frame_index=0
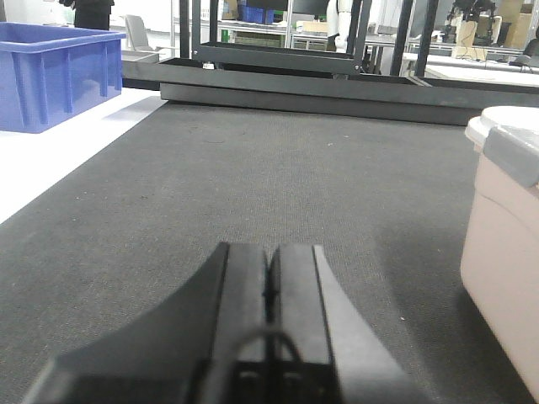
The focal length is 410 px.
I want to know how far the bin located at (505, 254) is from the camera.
About 27.3 cm.
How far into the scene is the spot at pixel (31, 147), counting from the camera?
About 69.0 cm.
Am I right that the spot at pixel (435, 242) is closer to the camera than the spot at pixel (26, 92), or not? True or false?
true
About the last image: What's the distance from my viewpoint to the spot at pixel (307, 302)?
8.8 cm from the camera.
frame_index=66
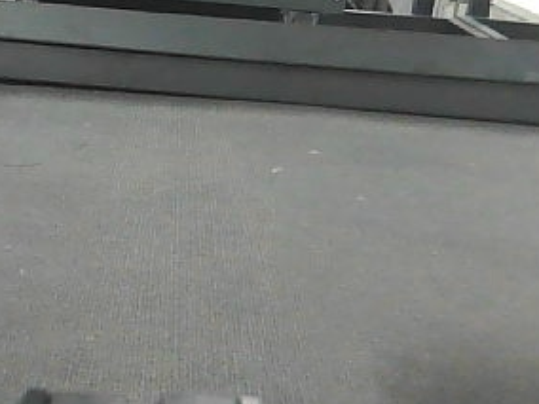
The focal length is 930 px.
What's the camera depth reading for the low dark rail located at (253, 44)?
Close to 94.7 cm.
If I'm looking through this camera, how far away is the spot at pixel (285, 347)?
It's 46.0 cm away.
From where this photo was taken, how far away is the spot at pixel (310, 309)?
Looks like 50.6 cm.
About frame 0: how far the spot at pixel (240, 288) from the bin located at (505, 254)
Approximately 24.8 cm.
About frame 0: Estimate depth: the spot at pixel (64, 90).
About 81.5 cm from the camera.
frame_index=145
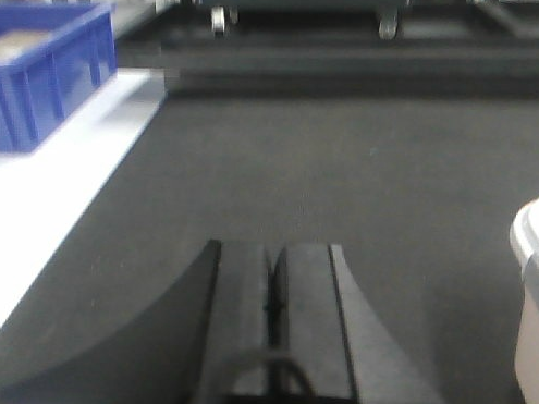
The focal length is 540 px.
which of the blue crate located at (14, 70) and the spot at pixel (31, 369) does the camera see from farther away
The blue crate located at (14, 70) is deeper.
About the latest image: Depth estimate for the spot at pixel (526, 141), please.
It's about 79.2 cm away.
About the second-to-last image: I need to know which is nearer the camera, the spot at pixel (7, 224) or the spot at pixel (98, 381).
It's the spot at pixel (98, 381).
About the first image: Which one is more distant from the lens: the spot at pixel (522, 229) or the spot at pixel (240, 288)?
Farther: the spot at pixel (522, 229)
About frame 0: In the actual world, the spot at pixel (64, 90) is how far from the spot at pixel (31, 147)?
Approximately 17.4 cm.
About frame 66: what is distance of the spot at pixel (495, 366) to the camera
Approximately 46.9 cm.
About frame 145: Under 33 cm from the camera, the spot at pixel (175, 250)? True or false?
false
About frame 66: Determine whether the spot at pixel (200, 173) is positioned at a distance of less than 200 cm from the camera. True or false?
true
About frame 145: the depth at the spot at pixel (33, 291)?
53.5 cm or so.
